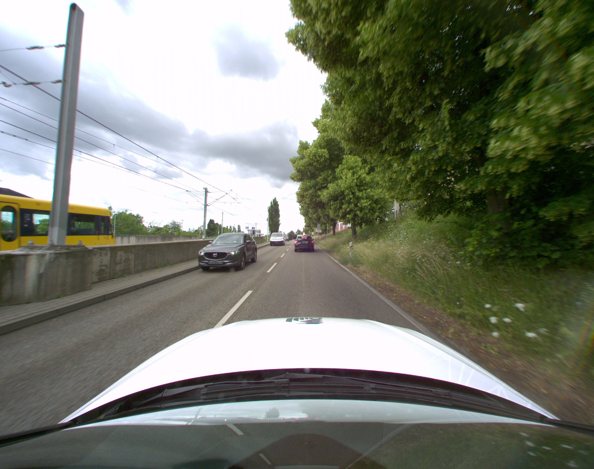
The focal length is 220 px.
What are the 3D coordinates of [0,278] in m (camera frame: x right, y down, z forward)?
(-5.89, 0.88, 4.35)

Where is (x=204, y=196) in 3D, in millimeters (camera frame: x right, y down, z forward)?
(-12108, -4538, 27808)

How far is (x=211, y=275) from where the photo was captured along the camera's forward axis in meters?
8.72

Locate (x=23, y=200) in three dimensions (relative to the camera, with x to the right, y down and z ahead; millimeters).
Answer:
(-12125, -1391, 9692)

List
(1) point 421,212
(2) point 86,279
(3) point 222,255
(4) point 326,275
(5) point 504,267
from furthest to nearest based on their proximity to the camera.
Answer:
(3) point 222,255 → (4) point 326,275 → (1) point 421,212 → (2) point 86,279 → (5) point 504,267

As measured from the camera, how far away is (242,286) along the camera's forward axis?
260 inches

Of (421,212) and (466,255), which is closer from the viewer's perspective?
(466,255)

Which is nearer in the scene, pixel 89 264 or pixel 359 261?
pixel 89 264

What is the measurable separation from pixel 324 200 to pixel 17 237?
16850 millimetres

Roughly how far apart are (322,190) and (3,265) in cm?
1590

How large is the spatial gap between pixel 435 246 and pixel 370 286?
217 centimetres

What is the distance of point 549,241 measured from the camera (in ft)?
13.9

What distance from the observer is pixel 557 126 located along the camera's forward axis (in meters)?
2.17

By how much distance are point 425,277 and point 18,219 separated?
1573 centimetres

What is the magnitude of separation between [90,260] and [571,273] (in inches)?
399

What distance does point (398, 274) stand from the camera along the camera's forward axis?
263 inches

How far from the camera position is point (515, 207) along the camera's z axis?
4561 millimetres

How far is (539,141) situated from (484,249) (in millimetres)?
2884

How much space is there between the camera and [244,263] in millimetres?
10422

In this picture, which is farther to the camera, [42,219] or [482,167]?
[42,219]

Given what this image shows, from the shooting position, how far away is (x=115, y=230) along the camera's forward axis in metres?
14.8

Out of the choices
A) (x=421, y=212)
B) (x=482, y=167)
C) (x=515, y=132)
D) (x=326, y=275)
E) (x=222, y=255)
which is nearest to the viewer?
(x=515, y=132)

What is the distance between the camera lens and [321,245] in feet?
89.7
